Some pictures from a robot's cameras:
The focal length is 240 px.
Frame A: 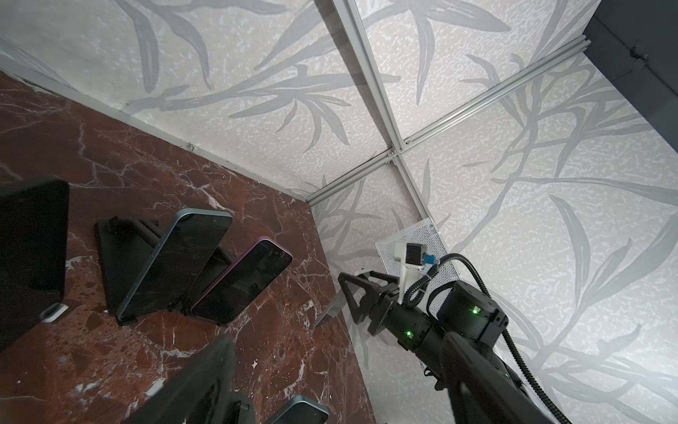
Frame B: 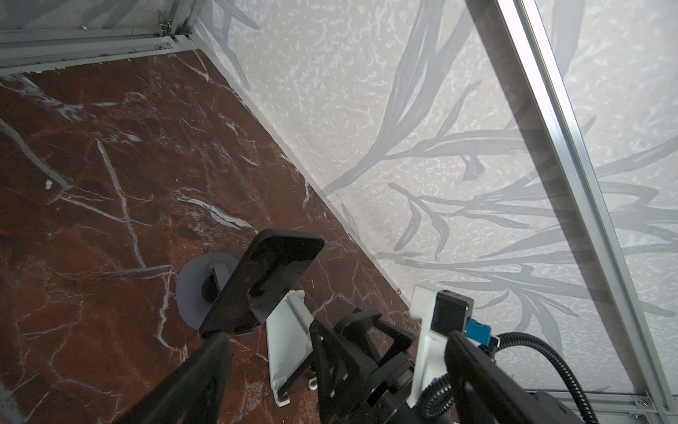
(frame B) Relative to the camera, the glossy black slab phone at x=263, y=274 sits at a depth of 21.4 centimeters.
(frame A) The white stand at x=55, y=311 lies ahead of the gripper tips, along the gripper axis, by 10.2 centimeters.
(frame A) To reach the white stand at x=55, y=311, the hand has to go left.
